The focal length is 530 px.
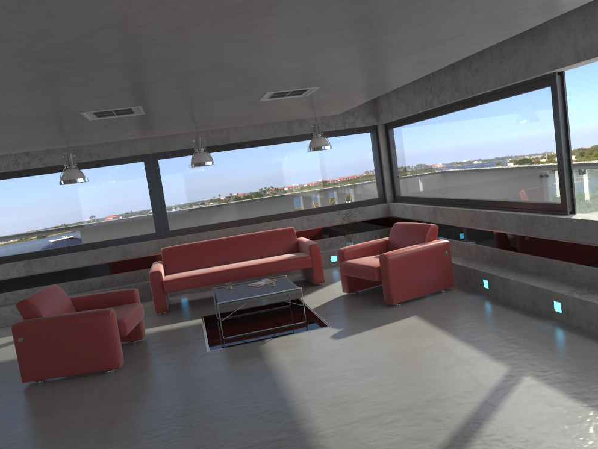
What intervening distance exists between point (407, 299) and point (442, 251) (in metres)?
0.80

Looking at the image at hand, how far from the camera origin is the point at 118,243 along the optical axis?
9.25 metres

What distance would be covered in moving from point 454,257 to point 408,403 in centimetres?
395

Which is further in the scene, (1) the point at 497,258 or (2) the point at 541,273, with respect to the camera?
(1) the point at 497,258

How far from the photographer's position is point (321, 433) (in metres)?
3.73

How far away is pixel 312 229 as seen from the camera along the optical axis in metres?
9.92

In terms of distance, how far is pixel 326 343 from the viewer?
18.3ft

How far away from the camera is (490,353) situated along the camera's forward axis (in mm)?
4730

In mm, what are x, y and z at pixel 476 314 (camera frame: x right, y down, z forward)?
(1952, 986, 5876)

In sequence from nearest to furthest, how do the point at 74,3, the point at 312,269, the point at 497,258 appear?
1. the point at 74,3
2. the point at 497,258
3. the point at 312,269

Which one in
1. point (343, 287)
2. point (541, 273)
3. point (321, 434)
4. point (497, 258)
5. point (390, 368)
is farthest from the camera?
point (343, 287)

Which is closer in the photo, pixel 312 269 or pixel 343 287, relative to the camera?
pixel 343 287

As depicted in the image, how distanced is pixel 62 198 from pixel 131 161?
130cm

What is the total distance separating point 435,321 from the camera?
582 centimetres

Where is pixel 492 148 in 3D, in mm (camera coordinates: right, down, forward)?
(2508, -981, 6925)

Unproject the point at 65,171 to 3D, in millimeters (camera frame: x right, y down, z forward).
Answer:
(-3229, -734, 7386)

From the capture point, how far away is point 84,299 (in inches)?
255

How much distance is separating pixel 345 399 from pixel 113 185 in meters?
6.51

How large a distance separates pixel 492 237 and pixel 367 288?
188 centimetres

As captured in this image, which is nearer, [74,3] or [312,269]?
[74,3]

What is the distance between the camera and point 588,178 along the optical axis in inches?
333

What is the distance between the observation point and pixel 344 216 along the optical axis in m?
10.0

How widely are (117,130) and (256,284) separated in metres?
2.64
